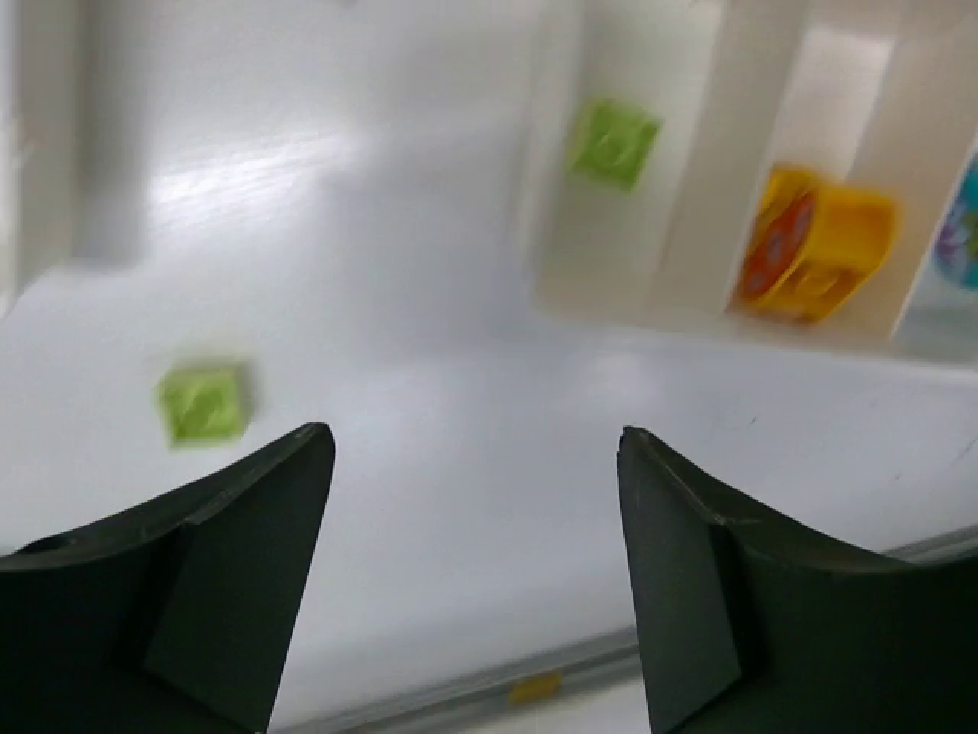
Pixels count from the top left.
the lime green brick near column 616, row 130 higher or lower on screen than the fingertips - higher
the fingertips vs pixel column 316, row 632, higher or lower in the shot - higher
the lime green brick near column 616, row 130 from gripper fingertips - 167 millimeters
